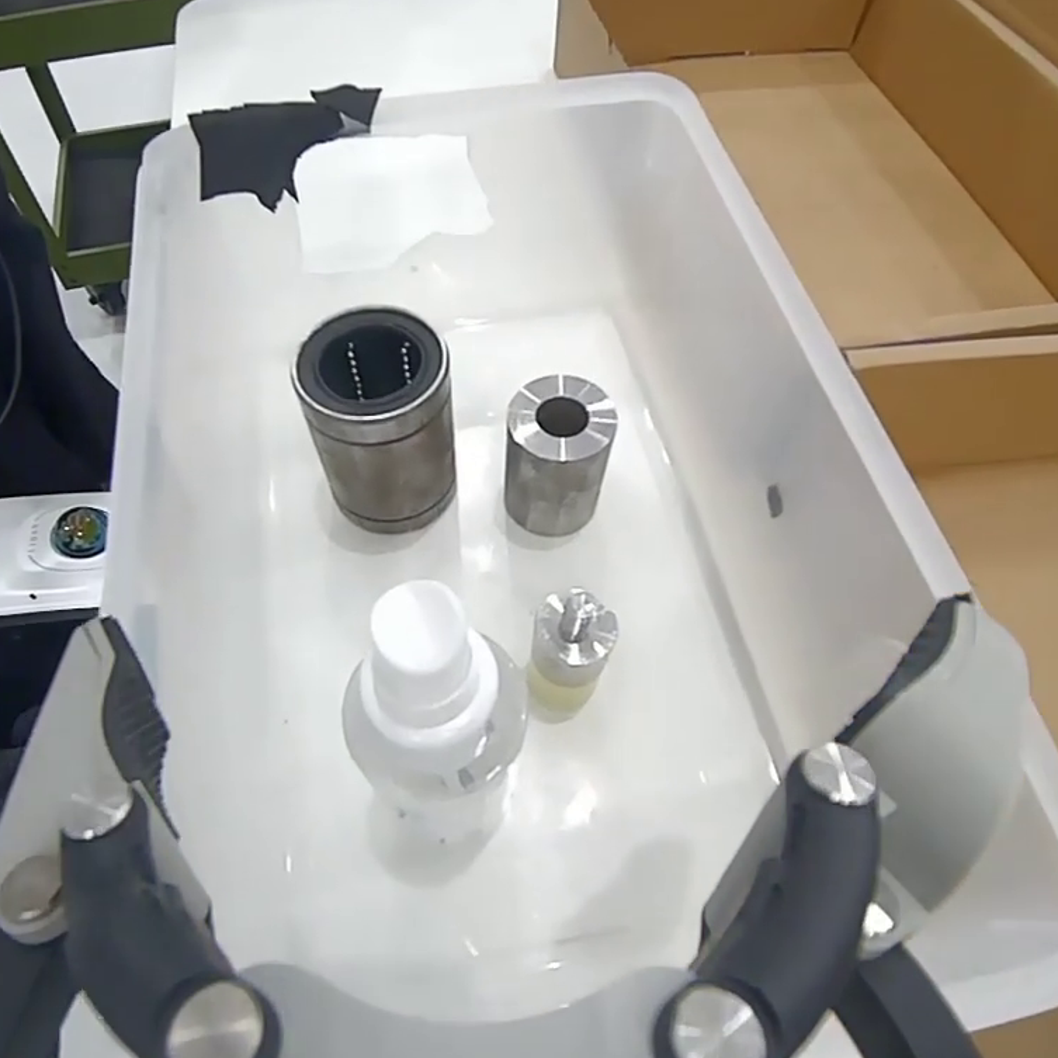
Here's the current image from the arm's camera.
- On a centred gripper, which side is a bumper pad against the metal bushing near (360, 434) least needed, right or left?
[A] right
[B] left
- [A] right
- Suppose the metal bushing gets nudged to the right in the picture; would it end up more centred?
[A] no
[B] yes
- [B] yes
